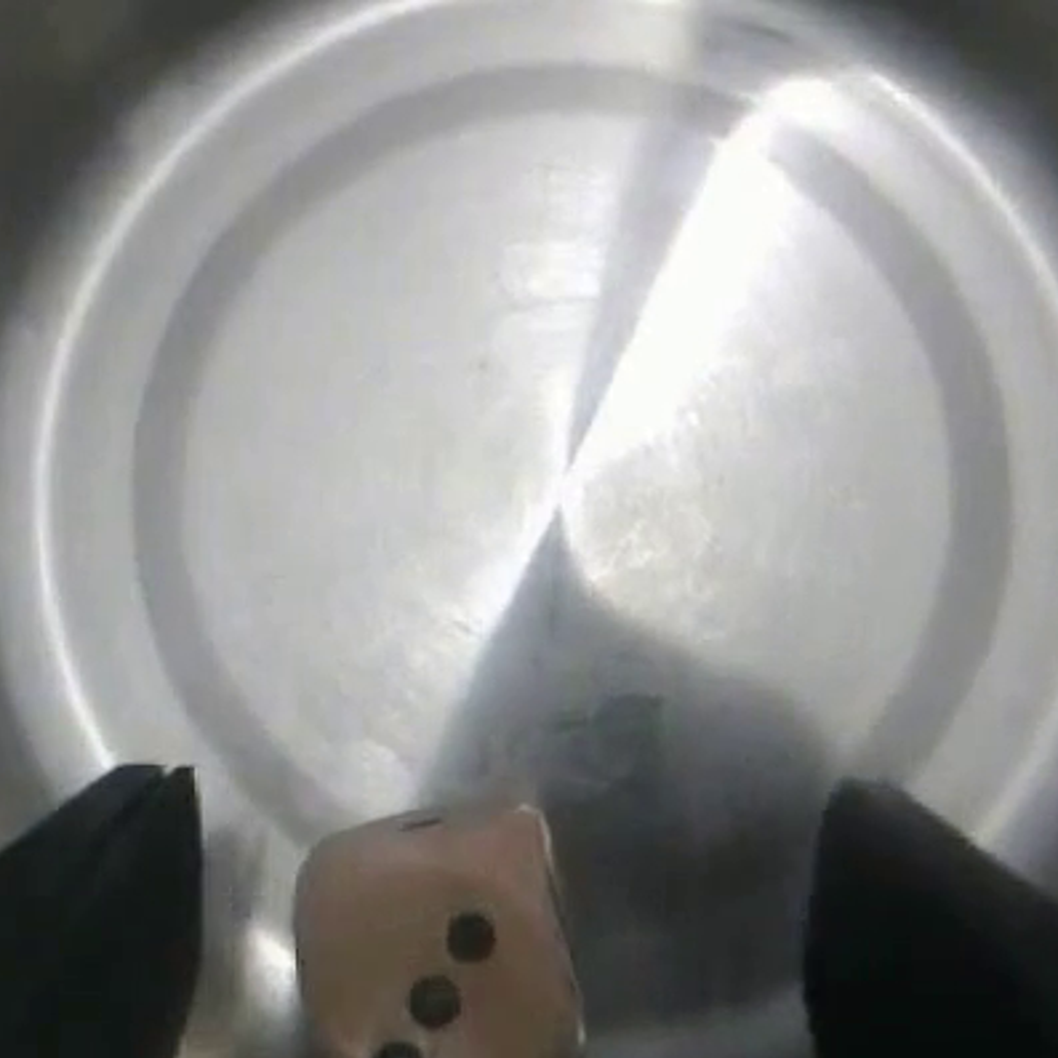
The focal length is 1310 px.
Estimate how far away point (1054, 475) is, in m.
0.17
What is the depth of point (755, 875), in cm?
16.9
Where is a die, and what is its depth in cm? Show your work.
Pixel: (435, 963)
Endpoints: (298, 992), (565, 942)
Size in pixels = √((565 − 298)² + (992 − 942)²) = 272 px
True size ≈ 2.8 cm
Distance from the camera = focal length × true size ÷ size in pixels = 1310 × 2.8 ÷ 272 = 13.5 cm
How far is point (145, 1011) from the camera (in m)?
0.11
